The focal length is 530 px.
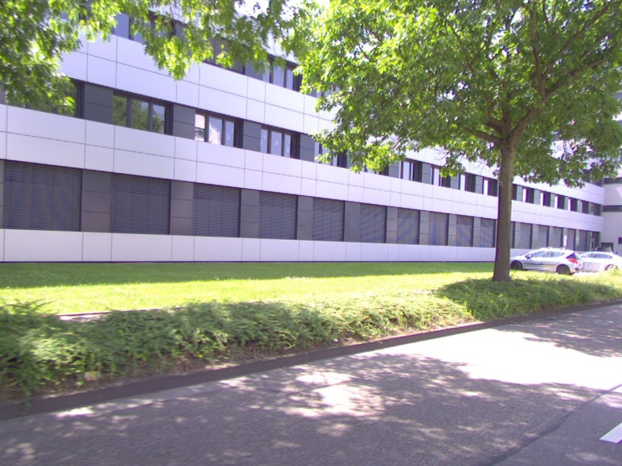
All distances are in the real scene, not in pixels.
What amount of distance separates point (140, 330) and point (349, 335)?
3.37 metres

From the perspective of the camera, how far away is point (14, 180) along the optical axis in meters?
17.0

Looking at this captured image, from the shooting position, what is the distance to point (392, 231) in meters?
34.2

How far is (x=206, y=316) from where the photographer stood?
6786mm

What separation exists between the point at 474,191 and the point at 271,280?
1153 inches

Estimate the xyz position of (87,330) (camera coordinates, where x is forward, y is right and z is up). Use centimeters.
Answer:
(540, -239, -101)

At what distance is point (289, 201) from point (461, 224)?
60.3 ft

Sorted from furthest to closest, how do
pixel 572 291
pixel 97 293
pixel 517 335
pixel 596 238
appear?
pixel 596 238
pixel 572 291
pixel 97 293
pixel 517 335

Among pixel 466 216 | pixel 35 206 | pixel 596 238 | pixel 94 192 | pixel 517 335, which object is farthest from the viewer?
pixel 596 238

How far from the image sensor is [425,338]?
9.30 metres

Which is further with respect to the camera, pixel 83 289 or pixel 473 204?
pixel 473 204

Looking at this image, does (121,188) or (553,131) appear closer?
(553,131)

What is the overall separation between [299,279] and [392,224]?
18.1 meters

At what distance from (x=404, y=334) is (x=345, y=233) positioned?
856 inches

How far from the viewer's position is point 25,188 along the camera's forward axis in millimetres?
17225

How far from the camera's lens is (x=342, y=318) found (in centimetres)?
822

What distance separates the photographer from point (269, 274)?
17798 millimetres

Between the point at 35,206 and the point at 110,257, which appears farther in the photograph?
the point at 110,257

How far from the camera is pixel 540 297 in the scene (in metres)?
13.5

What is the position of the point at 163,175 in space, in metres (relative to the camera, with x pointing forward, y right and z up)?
(21.17, -6.01, 2.28)

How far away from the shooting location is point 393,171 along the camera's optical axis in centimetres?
3406

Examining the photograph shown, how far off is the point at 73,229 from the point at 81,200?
107cm

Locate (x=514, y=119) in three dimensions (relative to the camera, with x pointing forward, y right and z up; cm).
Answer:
(1570, 552, 299)
